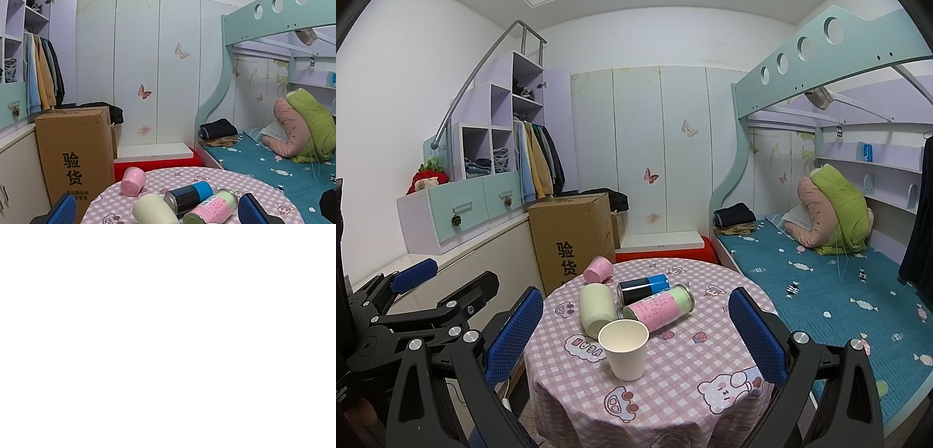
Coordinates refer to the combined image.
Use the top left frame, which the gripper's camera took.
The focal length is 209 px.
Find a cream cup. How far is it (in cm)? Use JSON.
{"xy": [156, 219], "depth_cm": 37.8}
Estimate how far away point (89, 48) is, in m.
1.66
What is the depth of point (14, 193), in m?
0.82
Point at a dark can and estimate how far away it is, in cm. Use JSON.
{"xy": [189, 195], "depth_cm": 47.3}
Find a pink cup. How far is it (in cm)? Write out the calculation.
Pixel: (133, 181)
Edges: (127, 196), (138, 167)
Size in pixels = √((138 − 127)² + (196 − 167)²) = 31 px
Real size ≈ 8.9 cm
Depth = focal length × real size ÷ size in pixels = 209 × 8.9 ÷ 31 = 60.0 cm
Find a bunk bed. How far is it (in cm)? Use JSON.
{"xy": [292, 175], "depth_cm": 118.0}
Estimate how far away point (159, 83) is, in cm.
184.9
